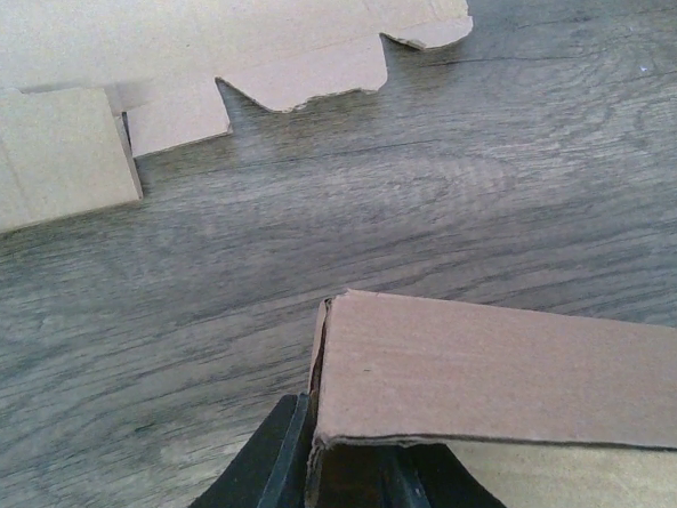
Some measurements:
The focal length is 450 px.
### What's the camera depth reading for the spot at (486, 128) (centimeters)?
Maybe 22.6 cm.

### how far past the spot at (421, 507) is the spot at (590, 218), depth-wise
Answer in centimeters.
Estimated 16.1 cm.

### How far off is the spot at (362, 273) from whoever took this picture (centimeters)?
About 20.0 cm.

